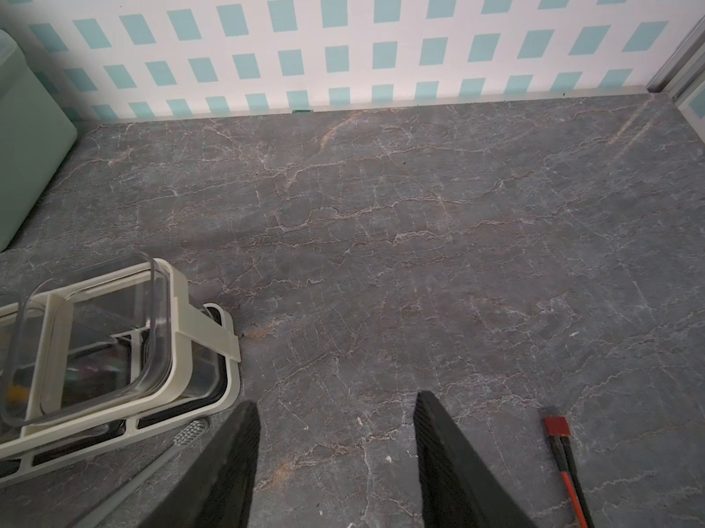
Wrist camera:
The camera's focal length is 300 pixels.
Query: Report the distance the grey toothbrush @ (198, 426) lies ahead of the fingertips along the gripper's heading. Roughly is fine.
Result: 0.09 m ahead.
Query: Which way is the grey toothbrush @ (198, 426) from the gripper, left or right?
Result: Should be left.
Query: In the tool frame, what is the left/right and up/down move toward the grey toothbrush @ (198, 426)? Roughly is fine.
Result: Move 0.11 m left and 0.13 m down.
